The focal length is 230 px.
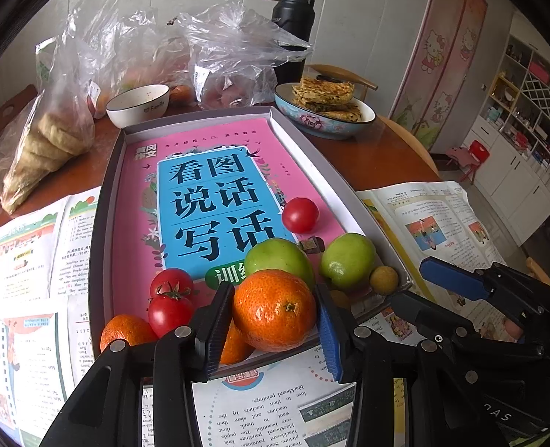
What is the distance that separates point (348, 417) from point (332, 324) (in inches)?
4.22

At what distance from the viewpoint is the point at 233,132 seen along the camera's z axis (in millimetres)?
301

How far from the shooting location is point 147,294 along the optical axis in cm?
14.7

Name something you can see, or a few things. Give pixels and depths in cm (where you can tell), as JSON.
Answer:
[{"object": "grey tray", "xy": [107, 213], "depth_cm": 17.1}, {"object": "orange tangerine", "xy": [275, 309], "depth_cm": 9.2}, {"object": "white bowl", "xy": [138, 102]}]

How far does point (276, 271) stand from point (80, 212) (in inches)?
9.73

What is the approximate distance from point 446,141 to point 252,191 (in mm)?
2699

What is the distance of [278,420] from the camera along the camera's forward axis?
11.1cm

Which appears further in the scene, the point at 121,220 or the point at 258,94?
the point at 258,94

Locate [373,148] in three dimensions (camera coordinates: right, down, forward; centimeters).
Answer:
(17.4, -13.4, 36.3)

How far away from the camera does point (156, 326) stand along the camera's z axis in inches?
4.09

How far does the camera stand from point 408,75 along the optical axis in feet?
3.75

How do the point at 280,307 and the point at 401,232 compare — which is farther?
the point at 401,232

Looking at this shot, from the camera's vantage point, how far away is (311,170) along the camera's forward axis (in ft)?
0.85

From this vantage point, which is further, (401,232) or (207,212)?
(401,232)

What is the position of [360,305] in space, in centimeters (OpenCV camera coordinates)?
(6.8, 6.5, 16.5)

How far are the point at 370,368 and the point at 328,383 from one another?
10.0 cm

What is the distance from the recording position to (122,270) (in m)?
0.15

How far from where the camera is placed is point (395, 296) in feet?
0.39
